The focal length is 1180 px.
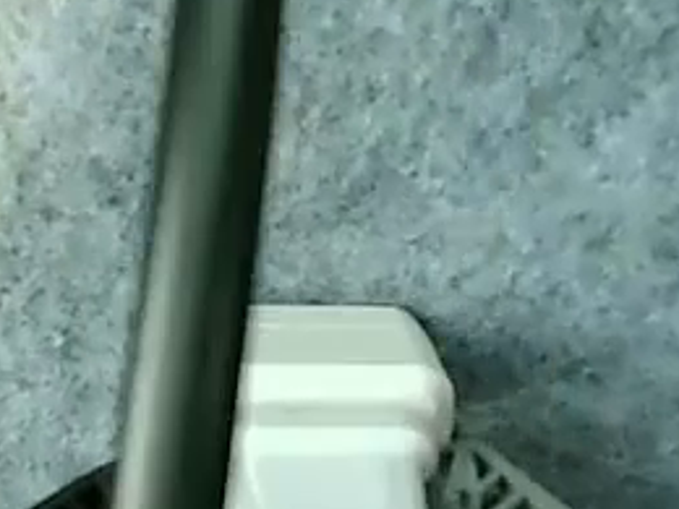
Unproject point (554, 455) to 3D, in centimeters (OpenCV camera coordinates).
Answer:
(2.2, 2.1, 12.2)

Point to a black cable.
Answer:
(215, 113)

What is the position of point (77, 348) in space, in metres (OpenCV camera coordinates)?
(-0.027, 0.010, 0.120)

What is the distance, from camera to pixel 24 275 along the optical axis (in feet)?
0.39

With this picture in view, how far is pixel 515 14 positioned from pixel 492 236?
0.02 metres

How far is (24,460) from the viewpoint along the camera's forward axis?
0.410 feet

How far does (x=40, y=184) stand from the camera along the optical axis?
115 millimetres

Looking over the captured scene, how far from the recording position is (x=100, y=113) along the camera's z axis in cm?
11.2

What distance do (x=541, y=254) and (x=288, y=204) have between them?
0.081ft

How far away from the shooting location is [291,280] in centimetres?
11.8

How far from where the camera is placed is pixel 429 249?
4.56 inches

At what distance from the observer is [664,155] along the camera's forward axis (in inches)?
4.39

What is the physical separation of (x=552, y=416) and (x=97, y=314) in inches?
1.87

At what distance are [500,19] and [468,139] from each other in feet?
0.04

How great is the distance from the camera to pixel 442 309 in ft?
0.39

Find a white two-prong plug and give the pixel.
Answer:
(322, 437)
